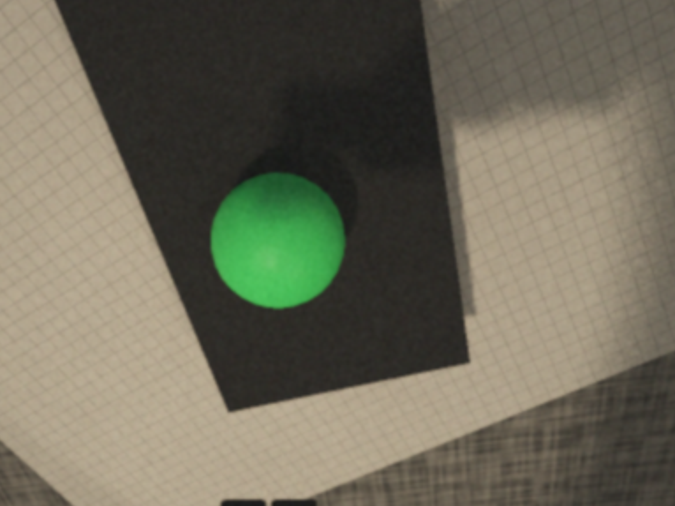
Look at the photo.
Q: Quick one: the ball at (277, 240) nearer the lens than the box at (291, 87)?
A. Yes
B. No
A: A
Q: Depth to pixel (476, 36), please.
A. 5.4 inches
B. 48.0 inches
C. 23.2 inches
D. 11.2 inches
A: D
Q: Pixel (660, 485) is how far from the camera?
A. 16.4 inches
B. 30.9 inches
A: A
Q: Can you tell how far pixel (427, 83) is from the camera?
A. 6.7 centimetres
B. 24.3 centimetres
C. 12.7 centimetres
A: B
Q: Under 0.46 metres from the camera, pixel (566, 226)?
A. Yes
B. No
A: A
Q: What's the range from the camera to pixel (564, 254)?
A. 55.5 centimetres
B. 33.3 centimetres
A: B
